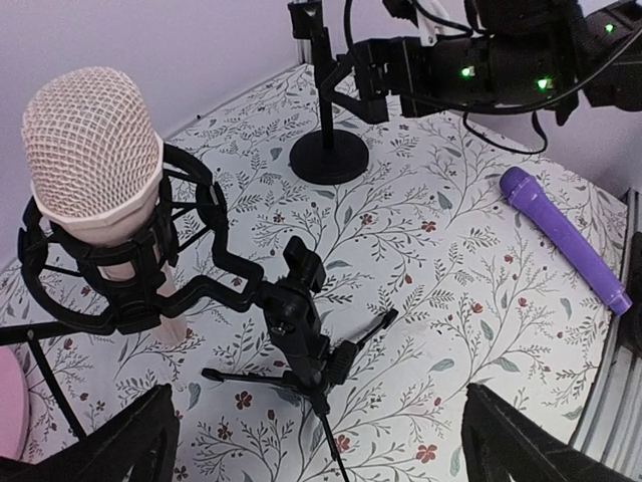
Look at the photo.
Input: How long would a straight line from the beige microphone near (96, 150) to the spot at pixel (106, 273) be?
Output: 6.2cm
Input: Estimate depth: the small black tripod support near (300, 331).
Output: 13.2cm
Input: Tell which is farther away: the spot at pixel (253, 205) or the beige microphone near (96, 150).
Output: The spot at pixel (253, 205)
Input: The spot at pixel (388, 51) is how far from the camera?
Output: 22.5cm
